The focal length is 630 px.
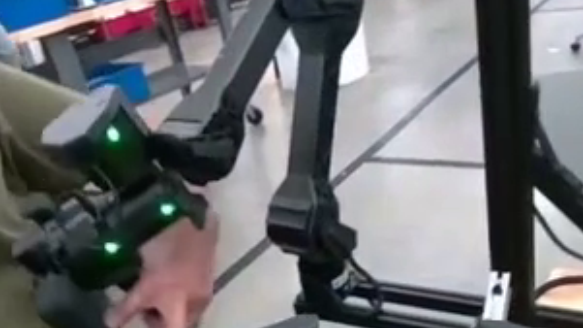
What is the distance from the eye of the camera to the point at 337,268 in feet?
2.539

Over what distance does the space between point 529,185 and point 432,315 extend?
0.242 meters

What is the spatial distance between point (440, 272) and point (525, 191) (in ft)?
6.158

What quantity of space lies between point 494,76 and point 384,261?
205.9 cm

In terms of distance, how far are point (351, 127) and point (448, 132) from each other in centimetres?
65.6

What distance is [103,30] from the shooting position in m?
4.594

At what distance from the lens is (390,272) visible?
8.043 ft

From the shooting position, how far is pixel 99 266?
0.524 metres

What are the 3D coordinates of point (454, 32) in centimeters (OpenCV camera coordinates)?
(139.7, -111.0, 542.8)

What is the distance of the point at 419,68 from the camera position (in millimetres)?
4998

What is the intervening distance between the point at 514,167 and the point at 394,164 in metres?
2.891

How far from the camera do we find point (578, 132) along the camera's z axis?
1011mm

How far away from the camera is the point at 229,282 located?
2.675 metres

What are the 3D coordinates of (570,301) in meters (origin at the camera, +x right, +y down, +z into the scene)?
(0.328, 0.161, 0.702)

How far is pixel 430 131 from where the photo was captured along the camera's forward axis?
3793 mm

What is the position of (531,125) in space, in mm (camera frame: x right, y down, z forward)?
(215, -34, 553)

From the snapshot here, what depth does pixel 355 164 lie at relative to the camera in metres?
3.514

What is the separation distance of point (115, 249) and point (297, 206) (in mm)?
256
